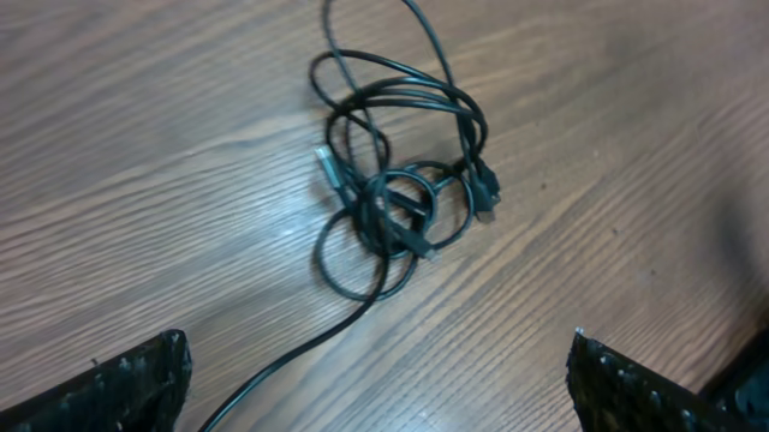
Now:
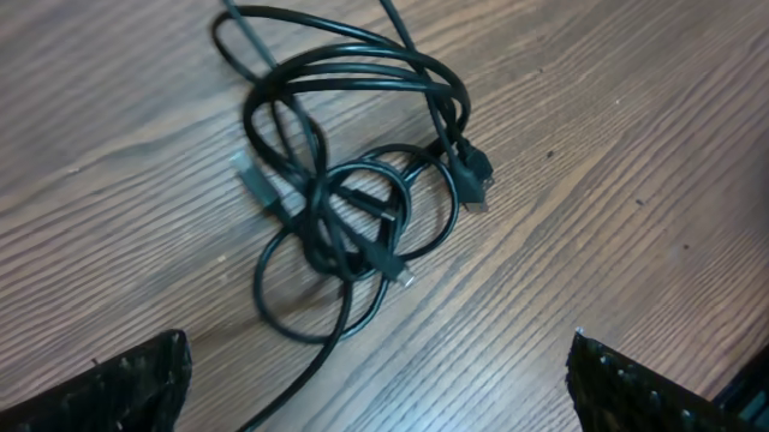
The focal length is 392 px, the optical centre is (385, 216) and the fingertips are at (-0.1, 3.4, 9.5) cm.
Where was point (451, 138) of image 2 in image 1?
[471, 158]
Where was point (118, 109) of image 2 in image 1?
[229, 115]
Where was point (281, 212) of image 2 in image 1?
[345, 196]
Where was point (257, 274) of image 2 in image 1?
[318, 245]
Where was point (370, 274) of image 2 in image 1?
[403, 254]
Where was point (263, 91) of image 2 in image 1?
[346, 106]
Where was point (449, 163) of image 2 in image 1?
[469, 177]
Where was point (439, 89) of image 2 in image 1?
[466, 113]
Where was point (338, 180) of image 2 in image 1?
[384, 182]
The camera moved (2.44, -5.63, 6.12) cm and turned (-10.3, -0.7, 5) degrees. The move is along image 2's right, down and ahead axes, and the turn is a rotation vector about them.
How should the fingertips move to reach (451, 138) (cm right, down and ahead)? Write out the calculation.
Same point in image 1: (471, 158)
Lens distortion: small
Corrected for the turn = (471, 158) rotated by (10.3, 0.7, -5) degrees = (471, 75)
Parallax in y = 75 − 138 = -63 px
Pixels from centre = 75 − 216 = -141 px
Depth = (focal length × move down − pixels from centre × move ahead) ÷ parallax = (392 × (-5.63) − (-141) × 6.12) ÷ (-63) = (-2206.96 − (-862.92)) ÷ (-63) = -1344.04 ÷ (-63) = 21.3 cm
Right of the camera = (x − centre x) × depth ÷ focal length = (451 − 385) × 21.3 ÷ 392 = 3.6 cm
Down from the camera = (y − centre y) × depth ÷ focal length = (138 − 216) × 21.3 ÷ 392 = -4.2 cm
From the fingertips = (right, down, depth) − fingertips = (3.6, -4.2, 21.3) − (-0.1, 3.4, 9.5) = (3.7, -7.6, 11.8) cm
Is that point where the fingertips would close? no
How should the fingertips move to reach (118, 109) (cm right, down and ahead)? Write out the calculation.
Same point in image 1: (229, 115)
Lens distortion: small
Corrected for the turn = (229, 115) rotated by (10.3, 0.7, -5) degrees = (213, 51)
Parallax in x = 213 − 118 = 95 px
Pixels from centre = 213 − 385 = -172 px
Depth = (focal length × move right − pixels from centre × move ahead) ÷ parallax = (392 × 2.44 − (-172) × 6.12) ÷ 95 = (956.48 − (-1052.64)) ÷ 95 = 2009.12 ÷ 95 = 21.1 cm
Right of the camera ≈ -14.6 cm
Down from the camera ≈ -5.9 cm
From the fingertips = (right, down, depth) − fingertips = (-14.6, -5.9, 21.1) − (-0.1, 3.4, 9.5) = (-14.5, -9.3, 11.6) cm
Is that point where the fingertips would close? no
